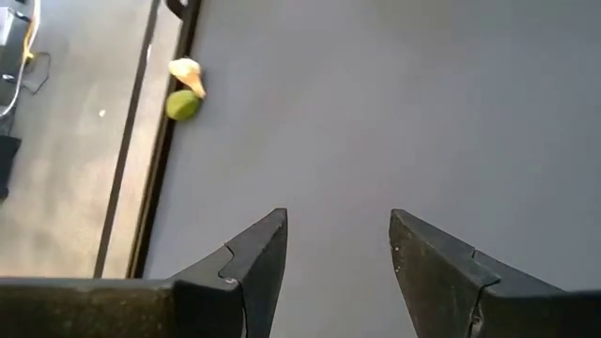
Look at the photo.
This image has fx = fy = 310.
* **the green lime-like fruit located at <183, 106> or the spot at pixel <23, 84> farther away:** the spot at pixel <23, 84>
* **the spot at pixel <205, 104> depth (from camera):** 51 cm
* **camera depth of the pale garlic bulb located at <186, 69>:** 50 cm
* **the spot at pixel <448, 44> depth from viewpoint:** 39 cm
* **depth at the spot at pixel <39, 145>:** 206 cm
